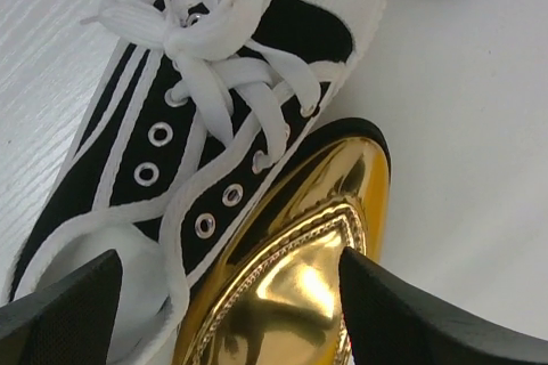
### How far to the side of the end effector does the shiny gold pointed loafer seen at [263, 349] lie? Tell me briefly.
Should be 1.6 cm right.

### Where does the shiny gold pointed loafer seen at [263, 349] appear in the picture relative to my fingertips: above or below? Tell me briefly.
In the picture, the shiny gold pointed loafer seen at [263, 349] is below the fingertips.

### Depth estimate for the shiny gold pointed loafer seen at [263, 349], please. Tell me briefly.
Depth: 19.3 cm.

